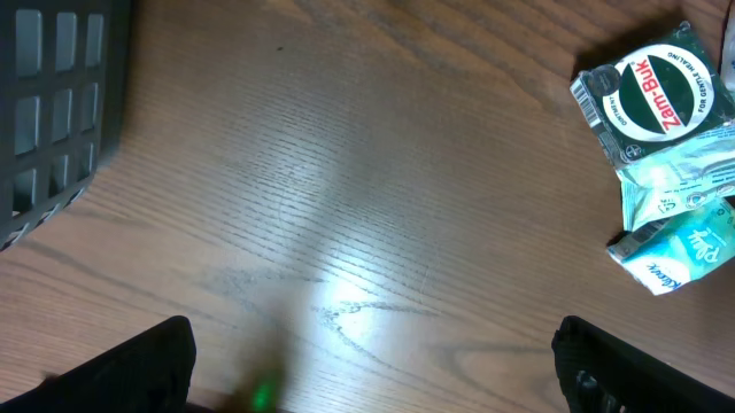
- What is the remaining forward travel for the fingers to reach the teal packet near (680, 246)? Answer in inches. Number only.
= 5.7
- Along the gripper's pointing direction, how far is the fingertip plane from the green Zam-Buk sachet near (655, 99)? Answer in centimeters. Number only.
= 14.9
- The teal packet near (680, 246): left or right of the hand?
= right
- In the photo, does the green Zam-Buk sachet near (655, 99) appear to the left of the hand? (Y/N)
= N
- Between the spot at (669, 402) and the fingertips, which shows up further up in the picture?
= the fingertips
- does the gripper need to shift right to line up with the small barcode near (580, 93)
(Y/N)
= Y
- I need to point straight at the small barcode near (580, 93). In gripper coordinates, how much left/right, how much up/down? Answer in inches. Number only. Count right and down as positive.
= 5.2, -1.4
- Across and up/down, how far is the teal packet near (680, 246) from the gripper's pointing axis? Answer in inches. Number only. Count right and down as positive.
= 8.4, 2.5
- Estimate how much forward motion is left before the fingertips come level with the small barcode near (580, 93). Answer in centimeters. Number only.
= 16.8
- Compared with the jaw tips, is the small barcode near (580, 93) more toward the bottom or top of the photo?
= top
